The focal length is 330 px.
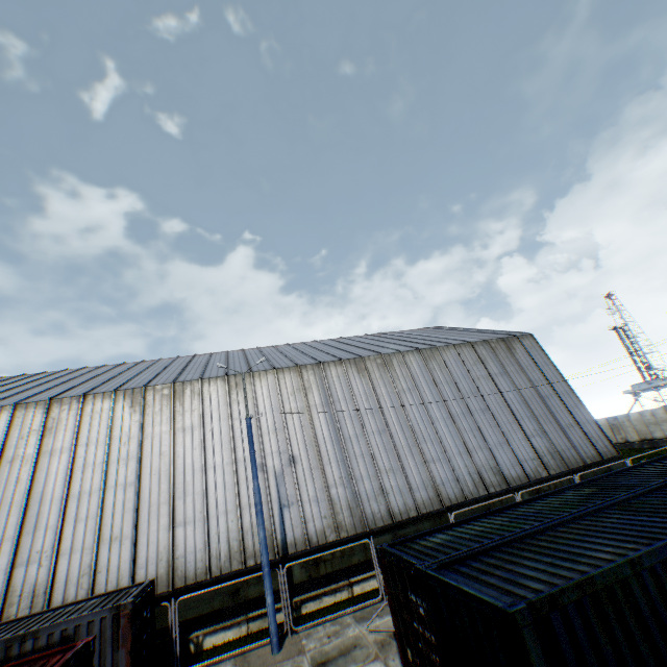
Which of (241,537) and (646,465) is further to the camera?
(241,537)

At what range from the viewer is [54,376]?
2498 centimetres

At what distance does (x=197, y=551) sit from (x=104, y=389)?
10290 millimetres

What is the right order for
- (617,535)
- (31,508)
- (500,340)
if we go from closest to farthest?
(617,535) < (31,508) < (500,340)

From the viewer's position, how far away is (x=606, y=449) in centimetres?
2123

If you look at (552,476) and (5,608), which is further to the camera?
(552,476)

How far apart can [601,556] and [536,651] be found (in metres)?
2.38

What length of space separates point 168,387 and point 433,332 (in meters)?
23.8

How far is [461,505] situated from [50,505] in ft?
63.7

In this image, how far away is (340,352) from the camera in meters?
24.9

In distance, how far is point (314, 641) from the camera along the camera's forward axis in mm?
11180

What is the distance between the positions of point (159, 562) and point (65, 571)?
353 cm

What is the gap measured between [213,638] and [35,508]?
371 inches

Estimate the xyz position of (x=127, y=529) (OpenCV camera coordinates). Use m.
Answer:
(-8.99, 8.58, 14.56)

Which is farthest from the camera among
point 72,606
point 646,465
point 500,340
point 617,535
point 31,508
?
point 500,340

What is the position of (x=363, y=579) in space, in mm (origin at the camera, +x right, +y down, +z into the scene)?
(1298, 10774, 14578)

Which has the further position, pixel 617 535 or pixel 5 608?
pixel 5 608

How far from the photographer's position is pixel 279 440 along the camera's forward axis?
18031 mm

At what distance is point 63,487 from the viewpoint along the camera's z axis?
15.1 meters

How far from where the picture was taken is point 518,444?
20.4m

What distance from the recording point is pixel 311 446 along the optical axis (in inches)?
714

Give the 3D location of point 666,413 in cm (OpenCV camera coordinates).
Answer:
(3261, 781, 3266)

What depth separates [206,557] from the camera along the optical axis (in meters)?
14.4
